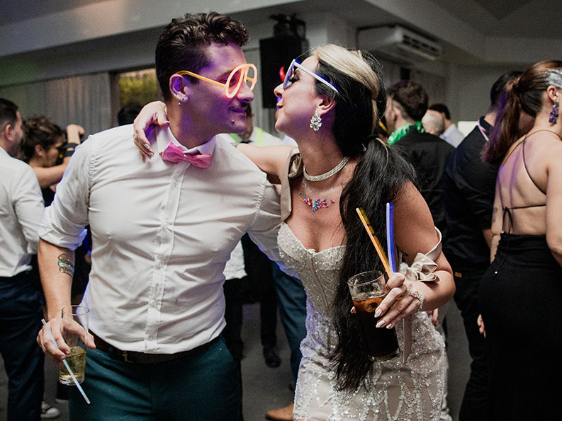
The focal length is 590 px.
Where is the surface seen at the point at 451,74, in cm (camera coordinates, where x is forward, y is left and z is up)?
(1127, -326, 260)

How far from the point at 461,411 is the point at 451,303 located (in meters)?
4.34

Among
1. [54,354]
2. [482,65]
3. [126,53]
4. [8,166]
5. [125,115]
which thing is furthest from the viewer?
[482,65]

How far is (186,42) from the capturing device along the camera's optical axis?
65.8 inches

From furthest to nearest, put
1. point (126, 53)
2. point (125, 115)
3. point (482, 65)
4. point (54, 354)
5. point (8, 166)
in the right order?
point (482, 65) > point (126, 53) > point (125, 115) > point (8, 166) > point (54, 354)

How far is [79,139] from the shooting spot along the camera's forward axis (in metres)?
4.77

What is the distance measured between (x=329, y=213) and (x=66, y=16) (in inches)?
311

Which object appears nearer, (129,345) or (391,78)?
(129,345)

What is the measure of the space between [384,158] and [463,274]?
1.55m

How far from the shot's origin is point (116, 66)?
8.83 meters

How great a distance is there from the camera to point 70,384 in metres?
1.54

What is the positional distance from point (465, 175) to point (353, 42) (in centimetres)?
544

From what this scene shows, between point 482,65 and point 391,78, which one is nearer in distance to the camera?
point 391,78

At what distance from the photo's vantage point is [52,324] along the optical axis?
1500mm

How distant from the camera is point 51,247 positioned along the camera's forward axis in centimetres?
176

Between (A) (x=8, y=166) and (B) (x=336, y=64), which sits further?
(A) (x=8, y=166)

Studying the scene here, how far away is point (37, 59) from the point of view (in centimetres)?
971

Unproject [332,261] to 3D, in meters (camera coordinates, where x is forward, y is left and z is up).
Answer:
(1.64, -0.14, -0.14)

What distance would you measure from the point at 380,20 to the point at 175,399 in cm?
678

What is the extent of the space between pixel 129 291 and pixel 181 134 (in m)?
0.48

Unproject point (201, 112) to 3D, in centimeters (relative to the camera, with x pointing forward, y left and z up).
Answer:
(166, 22, 27)

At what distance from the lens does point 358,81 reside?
1.66 metres

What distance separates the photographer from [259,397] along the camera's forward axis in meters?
3.84
